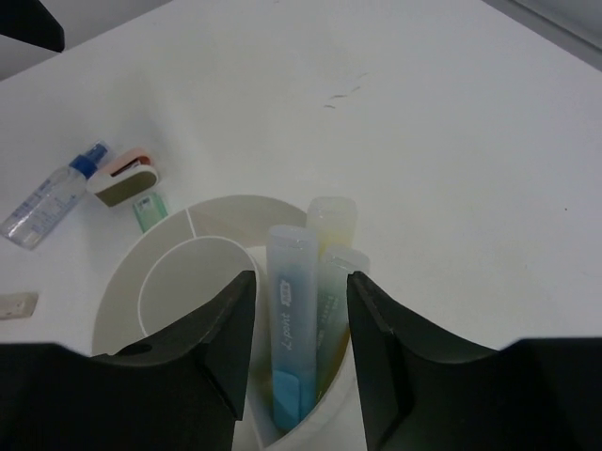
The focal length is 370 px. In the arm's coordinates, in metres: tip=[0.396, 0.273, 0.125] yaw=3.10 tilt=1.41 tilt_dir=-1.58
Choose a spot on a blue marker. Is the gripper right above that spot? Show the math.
Blue marker: at (293, 246)
Spot straight below the gripper: (307, 297)
Offset right in the image ~ -0.002 m
Offset up in the image ~ 0.016 m
Image right, in the arm's axes = (cos(yaw), sin(yaw)) = (cos(3.10), sin(3.10)) = (-0.999, 0.042)
Image up, in the arm's axes = (-sin(yaw), cos(yaw)) = (-0.042, -0.999)
Move = offset right * image right + offset up * image up = -0.002 * (-0.999, 0.042) + 0.016 * (-0.042, -0.999) = (0.001, -0.016) m
Target = tip + move = (0.396, 0.273) + (0.001, -0.016) = (0.397, 0.257) m
Distance to move = sqrt(0.001**2 + (-0.016)**2) = 0.016 m
Lined up (within 0.02 m)? 0.016 < 0.02, so yes
